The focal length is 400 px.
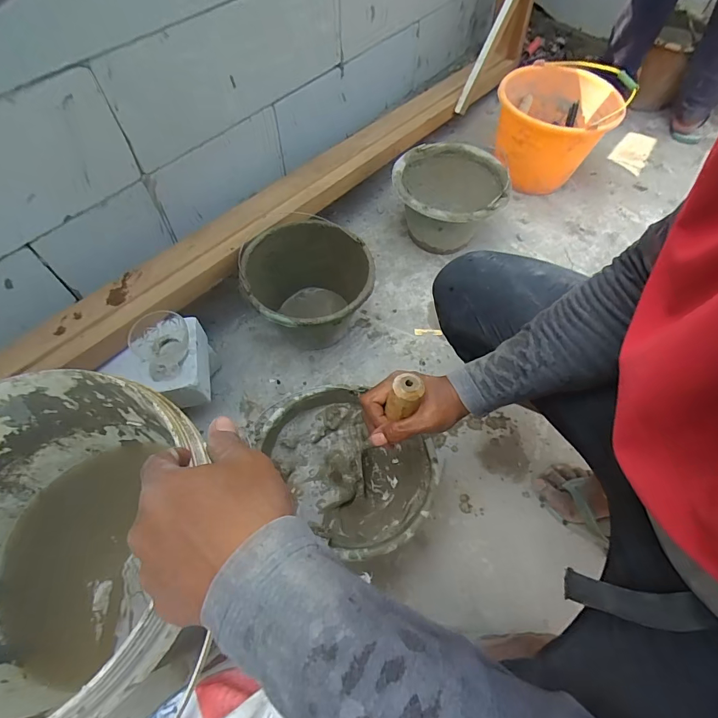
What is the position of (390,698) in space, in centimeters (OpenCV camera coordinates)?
(1.2, 13.3, 15.7)

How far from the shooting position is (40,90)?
2.064 ft

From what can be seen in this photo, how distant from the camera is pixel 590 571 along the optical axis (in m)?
0.646

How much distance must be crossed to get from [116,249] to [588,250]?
1.132m

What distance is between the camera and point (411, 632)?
18.7 cm

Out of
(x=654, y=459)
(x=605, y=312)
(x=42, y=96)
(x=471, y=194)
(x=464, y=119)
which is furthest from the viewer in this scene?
(x=464, y=119)

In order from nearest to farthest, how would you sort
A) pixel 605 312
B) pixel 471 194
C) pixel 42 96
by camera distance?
1. pixel 605 312
2. pixel 42 96
3. pixel 471 194

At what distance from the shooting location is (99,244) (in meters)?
0.832

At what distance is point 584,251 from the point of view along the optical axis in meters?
1.031

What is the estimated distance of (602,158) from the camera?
3.889 feet

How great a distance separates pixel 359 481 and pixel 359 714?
0.454m

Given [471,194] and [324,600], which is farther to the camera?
[471,194]

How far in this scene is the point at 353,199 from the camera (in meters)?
1.072

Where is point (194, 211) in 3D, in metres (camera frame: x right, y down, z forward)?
(-0.394, -0.354, 0.960)

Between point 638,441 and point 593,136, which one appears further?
point 593,136

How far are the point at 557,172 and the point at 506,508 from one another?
0.870 meters

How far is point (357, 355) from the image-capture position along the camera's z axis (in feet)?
2.796

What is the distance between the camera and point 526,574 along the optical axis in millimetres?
648

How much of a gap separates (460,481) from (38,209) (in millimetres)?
907

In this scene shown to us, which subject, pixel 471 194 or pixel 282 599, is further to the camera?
pixel 471 194

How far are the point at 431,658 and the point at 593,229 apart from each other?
1.188 m

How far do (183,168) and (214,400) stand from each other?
1.688 feet

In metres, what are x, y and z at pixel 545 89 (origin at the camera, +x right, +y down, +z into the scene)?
(0.501, -0.726, 1.077)
